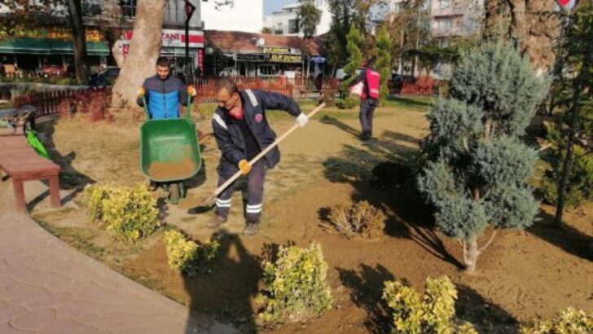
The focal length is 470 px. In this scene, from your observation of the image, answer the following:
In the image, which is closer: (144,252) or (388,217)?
(144,252)

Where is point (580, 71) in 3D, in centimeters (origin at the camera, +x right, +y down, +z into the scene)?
(308, -104, 505)

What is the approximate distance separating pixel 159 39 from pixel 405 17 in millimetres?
8616

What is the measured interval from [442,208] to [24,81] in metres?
24.3

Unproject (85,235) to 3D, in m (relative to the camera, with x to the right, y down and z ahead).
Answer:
(-2.21, 0.71, 4.87)

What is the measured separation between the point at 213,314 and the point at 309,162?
5298 mm

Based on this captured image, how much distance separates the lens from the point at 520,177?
144 inches

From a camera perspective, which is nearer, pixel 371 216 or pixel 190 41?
pixel 371 216

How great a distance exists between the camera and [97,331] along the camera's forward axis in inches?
124

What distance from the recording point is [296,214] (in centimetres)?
566

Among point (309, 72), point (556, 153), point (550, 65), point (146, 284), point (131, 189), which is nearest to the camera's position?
point (146, 284)

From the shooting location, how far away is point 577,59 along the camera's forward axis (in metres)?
5.96

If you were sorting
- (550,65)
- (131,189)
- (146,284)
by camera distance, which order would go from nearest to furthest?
(146,284), (131,189), (550,65)

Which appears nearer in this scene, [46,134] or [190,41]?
[46,134]

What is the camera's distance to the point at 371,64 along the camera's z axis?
35.1ft

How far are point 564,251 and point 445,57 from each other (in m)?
33.3

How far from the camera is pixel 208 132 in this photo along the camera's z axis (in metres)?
11.9

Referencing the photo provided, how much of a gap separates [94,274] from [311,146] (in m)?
6.67

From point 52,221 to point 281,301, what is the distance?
322cm

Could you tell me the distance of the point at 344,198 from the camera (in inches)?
245

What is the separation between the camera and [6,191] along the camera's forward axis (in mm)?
6191

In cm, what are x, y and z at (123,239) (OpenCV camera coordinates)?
(-172, 72, 464)

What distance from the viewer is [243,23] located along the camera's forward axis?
165 feet
